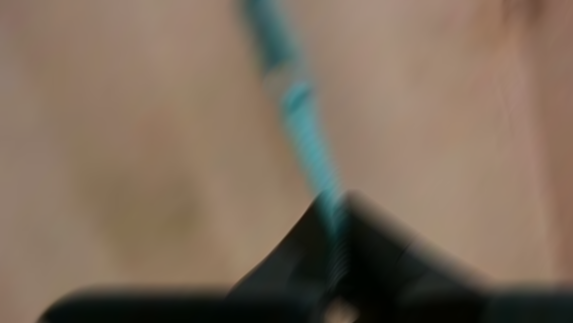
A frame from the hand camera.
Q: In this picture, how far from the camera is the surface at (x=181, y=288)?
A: 5.9in.
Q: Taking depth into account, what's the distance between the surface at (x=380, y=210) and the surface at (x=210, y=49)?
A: 3.4in.
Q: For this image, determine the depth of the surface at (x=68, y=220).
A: 5.6in.
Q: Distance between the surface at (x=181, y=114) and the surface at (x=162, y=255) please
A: 2.3in.
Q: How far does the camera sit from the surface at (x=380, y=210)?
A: 5.6in.
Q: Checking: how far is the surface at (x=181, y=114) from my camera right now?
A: 5.2in.
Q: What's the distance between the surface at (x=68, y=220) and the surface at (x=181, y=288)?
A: 2.0in.
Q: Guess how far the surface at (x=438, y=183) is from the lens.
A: 5.4in.
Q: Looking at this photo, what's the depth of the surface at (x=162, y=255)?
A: 5.8in.
